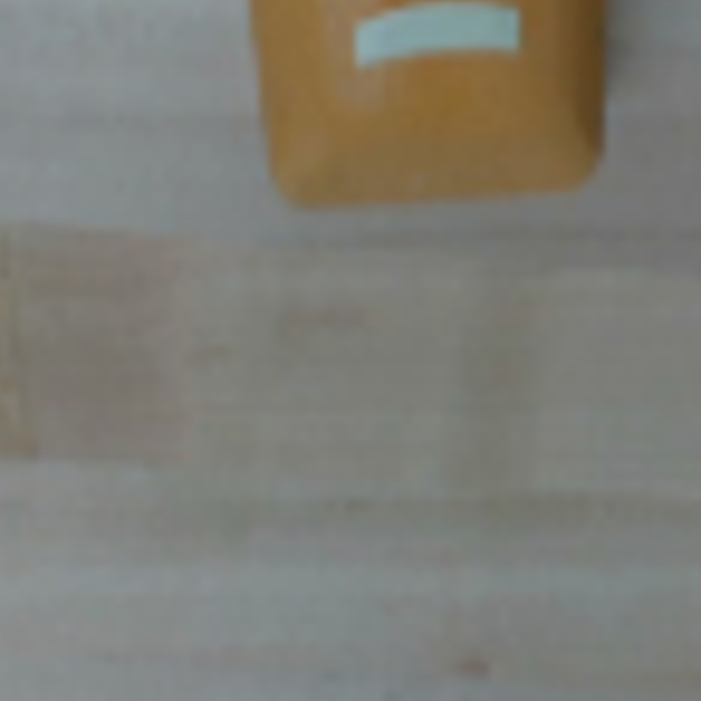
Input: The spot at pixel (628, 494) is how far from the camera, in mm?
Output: Somewhere near 208 mm.
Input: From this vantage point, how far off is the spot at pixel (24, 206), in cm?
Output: 19 cm.
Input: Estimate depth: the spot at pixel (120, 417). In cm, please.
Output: Maybe 21 cm.
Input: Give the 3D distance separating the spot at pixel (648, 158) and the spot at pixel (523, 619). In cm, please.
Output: Around 7 cm.
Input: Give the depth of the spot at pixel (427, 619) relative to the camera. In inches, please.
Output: 9 in from the camera.
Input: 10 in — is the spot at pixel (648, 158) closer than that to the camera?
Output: yes
